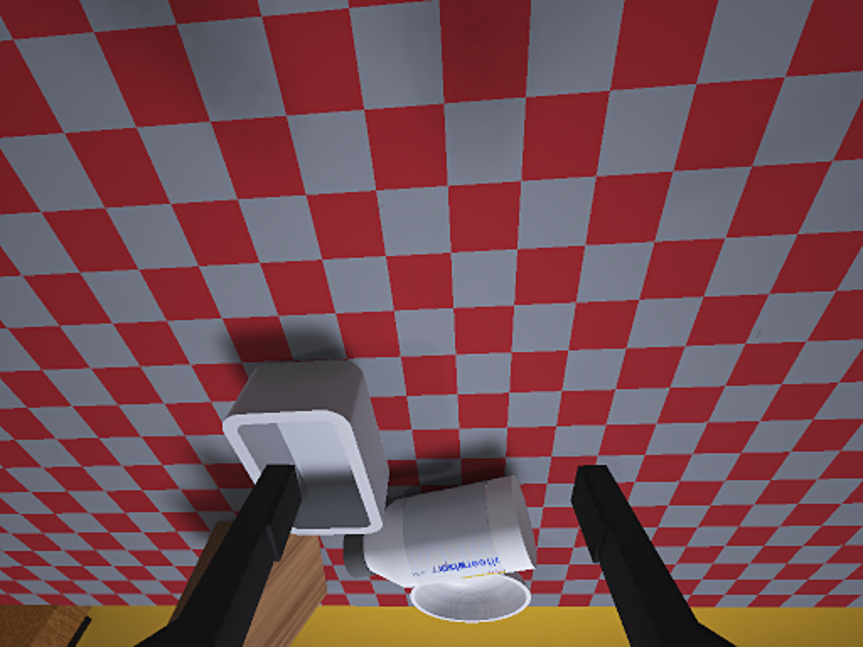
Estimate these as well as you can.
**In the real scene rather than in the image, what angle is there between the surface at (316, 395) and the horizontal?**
about 90°

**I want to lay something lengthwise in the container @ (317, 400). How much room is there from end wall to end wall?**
about 86 mm

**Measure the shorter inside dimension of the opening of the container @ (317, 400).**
about 45 mm

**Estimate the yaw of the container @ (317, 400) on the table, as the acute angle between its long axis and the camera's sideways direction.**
about 84°

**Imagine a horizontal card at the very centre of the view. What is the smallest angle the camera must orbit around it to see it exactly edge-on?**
about 55°

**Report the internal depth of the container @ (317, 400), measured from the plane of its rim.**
about 26 mm

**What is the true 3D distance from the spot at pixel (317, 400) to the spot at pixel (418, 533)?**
about 104 mm

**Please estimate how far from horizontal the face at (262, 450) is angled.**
about 90°

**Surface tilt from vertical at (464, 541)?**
about 42°

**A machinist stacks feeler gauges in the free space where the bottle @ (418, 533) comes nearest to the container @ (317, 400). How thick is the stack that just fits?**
about 7 mm

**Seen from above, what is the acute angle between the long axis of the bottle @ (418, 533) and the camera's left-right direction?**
about 22°

